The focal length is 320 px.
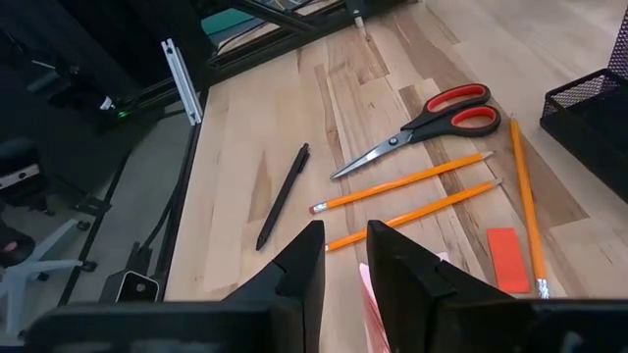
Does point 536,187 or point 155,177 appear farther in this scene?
point 155,177

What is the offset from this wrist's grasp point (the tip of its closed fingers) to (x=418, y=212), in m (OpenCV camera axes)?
(0.080, 0.014, 0.182)

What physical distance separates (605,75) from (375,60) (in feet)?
0.888

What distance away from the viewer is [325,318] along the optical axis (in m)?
0.268

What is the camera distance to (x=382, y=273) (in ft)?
0.287

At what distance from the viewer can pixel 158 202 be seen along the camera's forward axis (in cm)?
192.2

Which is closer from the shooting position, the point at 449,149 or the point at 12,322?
the point at 449,149

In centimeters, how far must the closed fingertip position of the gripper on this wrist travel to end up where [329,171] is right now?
26.1

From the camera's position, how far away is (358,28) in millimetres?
543

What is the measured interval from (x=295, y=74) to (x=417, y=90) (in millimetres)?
220

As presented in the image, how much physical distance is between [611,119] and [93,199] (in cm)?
271.1

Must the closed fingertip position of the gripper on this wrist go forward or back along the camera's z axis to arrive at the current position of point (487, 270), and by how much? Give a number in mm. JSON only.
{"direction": "forward", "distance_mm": 134}

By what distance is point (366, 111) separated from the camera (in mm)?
409

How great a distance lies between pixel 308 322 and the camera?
6.6 cm

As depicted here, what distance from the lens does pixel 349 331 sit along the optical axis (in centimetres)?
25.4

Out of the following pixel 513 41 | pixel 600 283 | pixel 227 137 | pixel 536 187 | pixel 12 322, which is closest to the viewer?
pixel 600 283

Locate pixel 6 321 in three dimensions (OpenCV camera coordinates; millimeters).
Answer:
(-1689, 780, 1707)

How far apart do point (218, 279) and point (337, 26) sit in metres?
0.459

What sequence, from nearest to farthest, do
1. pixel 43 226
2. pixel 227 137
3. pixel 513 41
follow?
1. pixel 513 41
2. pixel 227 137
3. pixel 43 226

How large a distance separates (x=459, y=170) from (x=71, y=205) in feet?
8.709

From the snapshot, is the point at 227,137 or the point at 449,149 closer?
the point at 449,149

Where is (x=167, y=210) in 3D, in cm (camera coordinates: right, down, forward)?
(-20.6, 4.6, 42.9)

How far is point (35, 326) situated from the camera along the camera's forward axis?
0.035 m

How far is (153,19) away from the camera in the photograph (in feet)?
1.712

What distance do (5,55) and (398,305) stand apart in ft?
2.550

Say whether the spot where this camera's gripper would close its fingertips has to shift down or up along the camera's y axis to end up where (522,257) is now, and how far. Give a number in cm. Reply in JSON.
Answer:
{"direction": "down", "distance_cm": 4.3}

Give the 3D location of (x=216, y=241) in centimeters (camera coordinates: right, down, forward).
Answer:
(-11.9, 7.5, 36.7)
